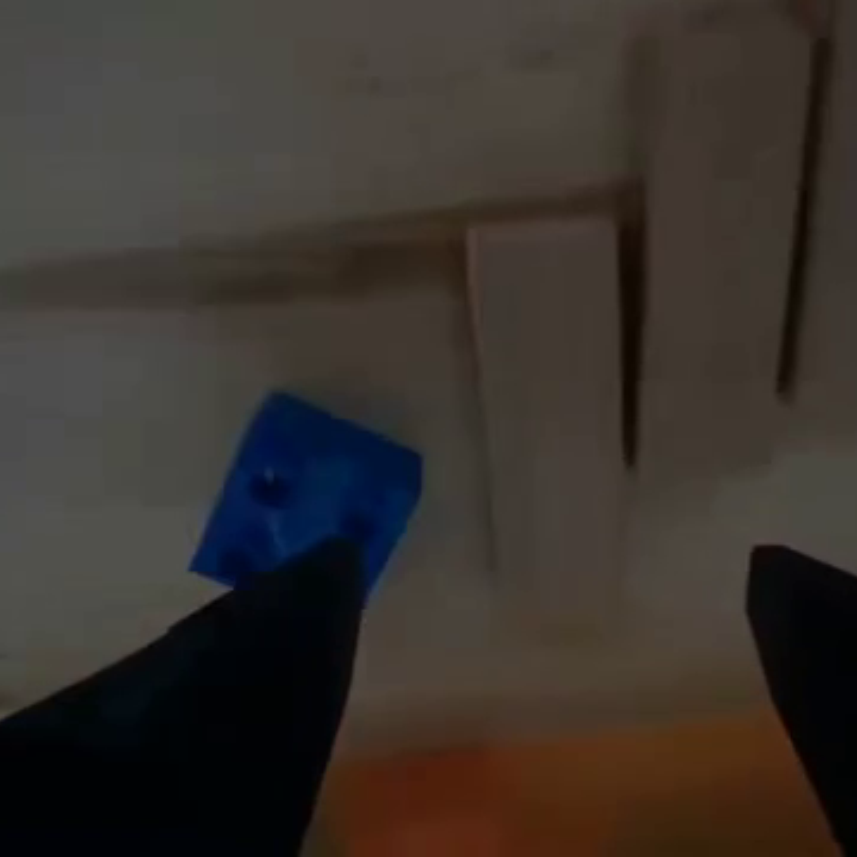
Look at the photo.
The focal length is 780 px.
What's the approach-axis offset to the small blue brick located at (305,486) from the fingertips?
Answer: 2.7 cm.
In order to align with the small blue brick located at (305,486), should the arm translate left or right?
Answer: Left.
